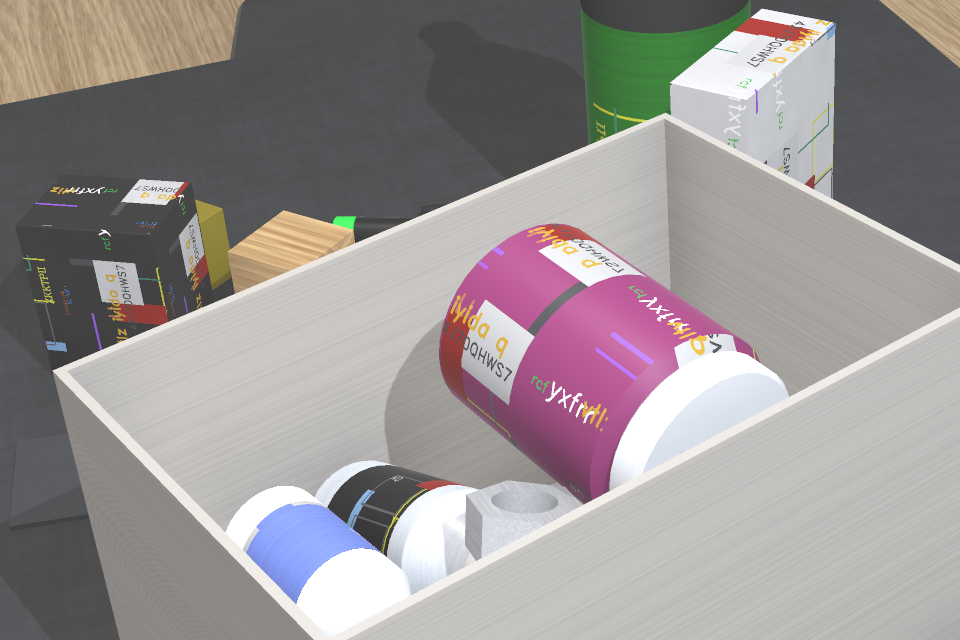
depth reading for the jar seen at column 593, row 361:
27.4 in.
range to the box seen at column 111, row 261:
38.5 in.
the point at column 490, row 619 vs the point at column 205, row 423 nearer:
The point at column 490, row 619.
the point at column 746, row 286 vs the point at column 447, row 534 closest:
The point at column 447, row 534.
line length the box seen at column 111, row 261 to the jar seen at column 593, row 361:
14.4 in.
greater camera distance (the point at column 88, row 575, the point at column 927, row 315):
The point at column 88, row 575.
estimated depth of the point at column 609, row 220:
34.0 in.
